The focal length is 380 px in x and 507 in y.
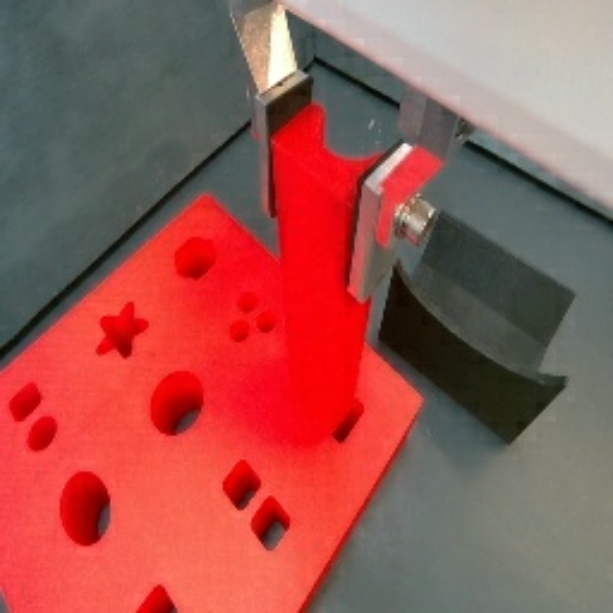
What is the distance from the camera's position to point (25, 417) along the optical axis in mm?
260

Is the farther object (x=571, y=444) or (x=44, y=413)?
(x=571, y=444)

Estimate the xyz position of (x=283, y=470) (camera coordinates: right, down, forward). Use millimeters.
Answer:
(-9, 74, 228)

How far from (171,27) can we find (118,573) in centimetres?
38.6

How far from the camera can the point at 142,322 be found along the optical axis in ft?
0.919

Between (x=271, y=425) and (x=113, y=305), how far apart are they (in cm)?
14.3

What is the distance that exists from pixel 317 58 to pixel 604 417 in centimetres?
45.6

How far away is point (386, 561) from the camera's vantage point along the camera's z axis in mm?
249

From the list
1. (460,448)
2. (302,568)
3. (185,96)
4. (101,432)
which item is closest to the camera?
(302,568)

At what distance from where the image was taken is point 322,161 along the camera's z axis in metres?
0.127

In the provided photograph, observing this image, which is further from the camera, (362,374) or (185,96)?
(185,96)

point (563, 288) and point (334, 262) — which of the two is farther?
point (563, 288)

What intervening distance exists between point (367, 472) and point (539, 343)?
0.618 feet

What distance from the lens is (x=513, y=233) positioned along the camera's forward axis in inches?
14.76

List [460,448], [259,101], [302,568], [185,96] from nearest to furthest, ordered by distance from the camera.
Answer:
[259,101]
[302,568]
[460,448]
[185,96]

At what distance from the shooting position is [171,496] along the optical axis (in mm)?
222

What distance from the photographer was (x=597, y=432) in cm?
28.5

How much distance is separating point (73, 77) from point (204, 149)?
13.3 cm

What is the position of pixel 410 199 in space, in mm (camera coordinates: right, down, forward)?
(31, -23, 104)

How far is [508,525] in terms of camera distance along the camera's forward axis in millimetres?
257

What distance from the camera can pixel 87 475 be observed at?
0.232m

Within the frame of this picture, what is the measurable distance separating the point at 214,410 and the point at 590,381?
11.78 inches

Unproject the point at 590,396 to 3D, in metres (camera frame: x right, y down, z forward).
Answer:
(0.233, 0.052, 0.298)
